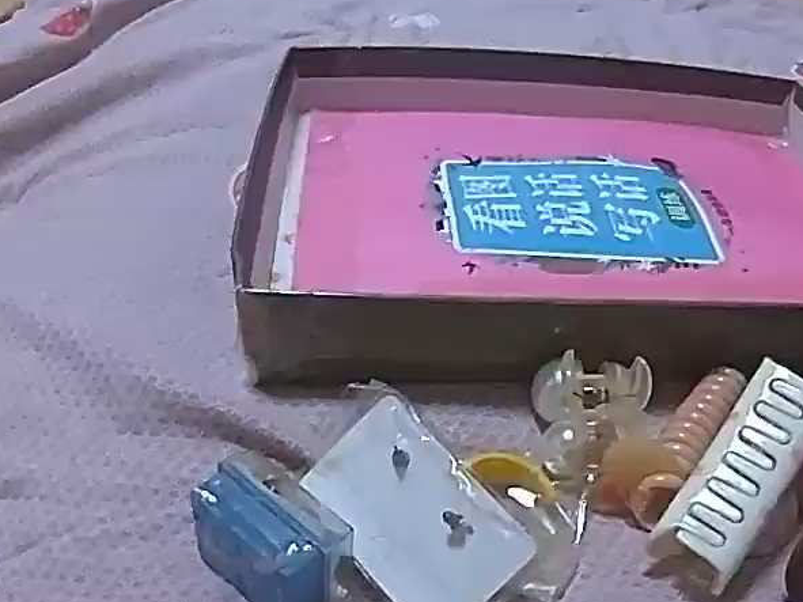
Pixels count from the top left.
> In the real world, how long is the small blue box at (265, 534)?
about 48 millimeters
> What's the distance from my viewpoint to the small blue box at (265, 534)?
about 216 millimeters
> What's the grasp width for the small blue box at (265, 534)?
about 33 millimeters
